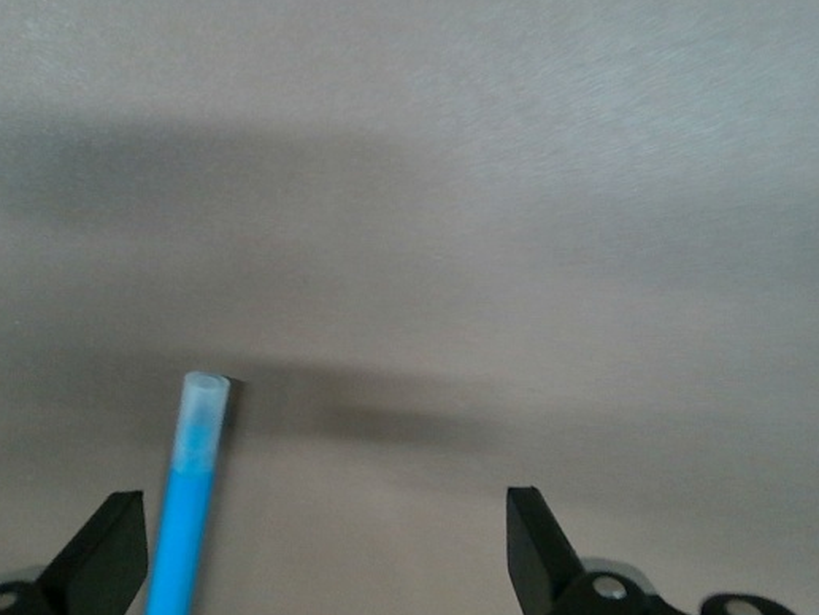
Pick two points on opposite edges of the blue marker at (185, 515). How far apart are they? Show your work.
Real size ≈ 1.6 cm
Edge pixels: (162, 511), (206, 519)
Apparent size = √((206 - 162)² + (519 - 511)²) = 45 px
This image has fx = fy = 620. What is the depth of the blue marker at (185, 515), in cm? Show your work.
Distance = focal length × real size / apparent size = 620 × 1.6 / 45 = 22.0 cm
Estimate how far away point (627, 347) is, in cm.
21.2
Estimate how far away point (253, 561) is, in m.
0.237
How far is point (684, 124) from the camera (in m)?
0.195
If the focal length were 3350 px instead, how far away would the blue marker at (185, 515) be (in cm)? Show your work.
Distance = focal length × real size / apparent size = 3350 × 1.6 / 45 = 119.1 cm
